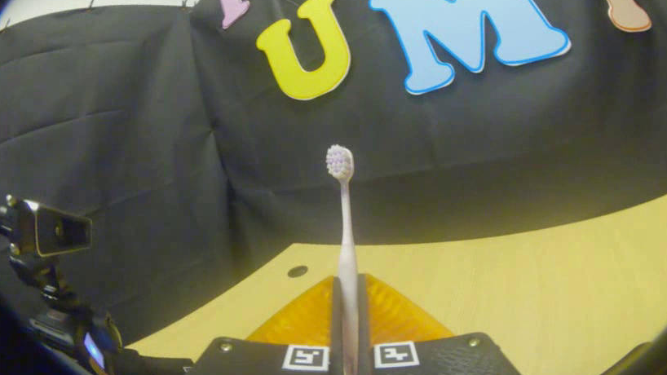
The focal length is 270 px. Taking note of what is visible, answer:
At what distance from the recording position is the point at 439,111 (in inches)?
19.19

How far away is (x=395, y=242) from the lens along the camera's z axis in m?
0.692

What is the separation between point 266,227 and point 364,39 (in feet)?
2.689

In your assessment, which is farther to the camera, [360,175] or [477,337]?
[360,175]

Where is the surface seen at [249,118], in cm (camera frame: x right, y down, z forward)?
(-29.9, -26.7, 85.5)

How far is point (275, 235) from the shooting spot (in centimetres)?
99.4

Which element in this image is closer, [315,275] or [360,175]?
[315,275]

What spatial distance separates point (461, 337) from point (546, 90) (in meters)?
0.489

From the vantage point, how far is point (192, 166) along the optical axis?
3.087 feet

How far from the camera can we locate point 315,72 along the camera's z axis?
0.637 m

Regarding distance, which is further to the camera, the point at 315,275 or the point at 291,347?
the point at 315,275

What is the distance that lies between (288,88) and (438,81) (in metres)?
0.436

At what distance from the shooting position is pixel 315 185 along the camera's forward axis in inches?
30.51

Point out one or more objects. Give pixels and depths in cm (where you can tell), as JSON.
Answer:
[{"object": "toothbrush", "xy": [347, 255], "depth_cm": 15.3}, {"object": "stand", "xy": [44, 235]}]

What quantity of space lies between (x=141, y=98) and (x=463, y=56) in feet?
3.619

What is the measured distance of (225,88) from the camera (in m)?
0.879

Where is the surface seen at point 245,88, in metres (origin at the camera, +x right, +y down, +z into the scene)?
(-0.314, -0.383, 0.815)

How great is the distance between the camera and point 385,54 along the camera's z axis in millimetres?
506
